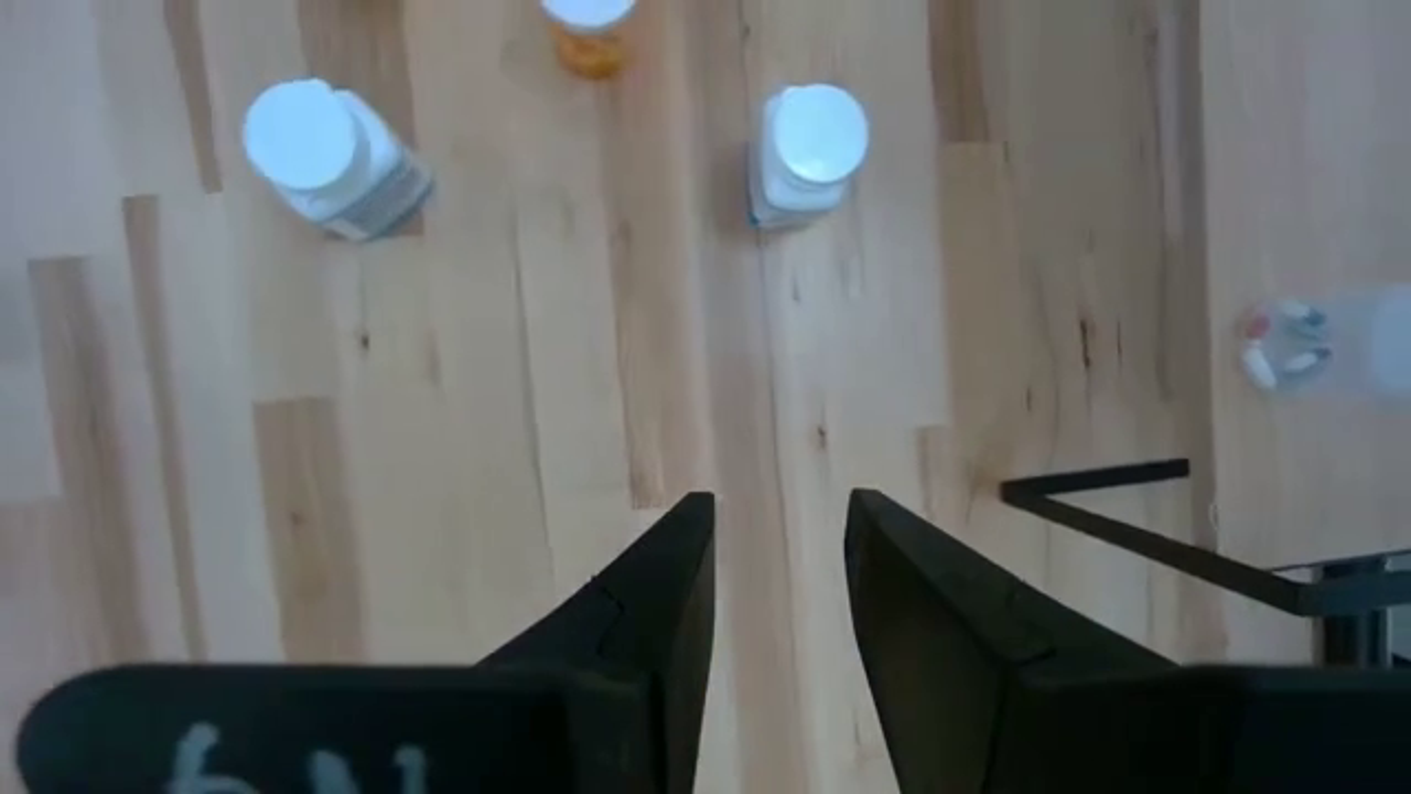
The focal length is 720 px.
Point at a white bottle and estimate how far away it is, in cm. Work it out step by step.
Position in the image: (325, 151)
Opposite edges: (287, 200), (377, 116)
Span in pixels = √((377 − 287)² + (200 − 116)²) = 123 px
Actual span ≈ 4.8 cm
Depth = focal length × actual span ÷ span in pixels = 720 × 4.8 ÷ 123 = 28.1 cm
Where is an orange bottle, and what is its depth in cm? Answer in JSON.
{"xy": [589, 45], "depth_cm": 31.3}
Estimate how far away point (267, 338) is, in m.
0.341
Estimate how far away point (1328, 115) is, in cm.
24.2
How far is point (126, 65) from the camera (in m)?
0.325
